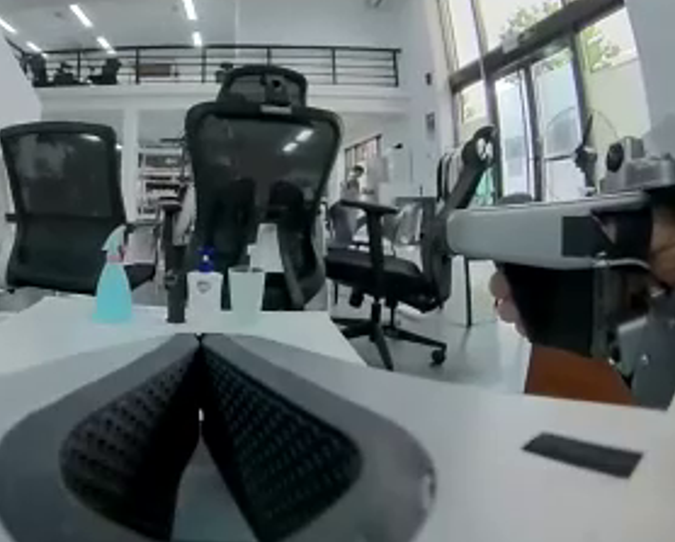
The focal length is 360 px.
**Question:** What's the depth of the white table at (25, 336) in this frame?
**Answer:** About 53 centimetres.

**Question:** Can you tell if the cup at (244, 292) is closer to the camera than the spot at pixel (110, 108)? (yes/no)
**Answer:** Yes

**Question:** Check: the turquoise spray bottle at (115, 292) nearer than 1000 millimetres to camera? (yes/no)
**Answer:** Yes

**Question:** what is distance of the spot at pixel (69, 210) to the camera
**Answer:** 101 centimetres or so.

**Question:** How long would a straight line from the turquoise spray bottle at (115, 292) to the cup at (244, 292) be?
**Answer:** 28 centimetres

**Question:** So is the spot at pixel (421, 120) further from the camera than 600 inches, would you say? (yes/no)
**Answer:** No

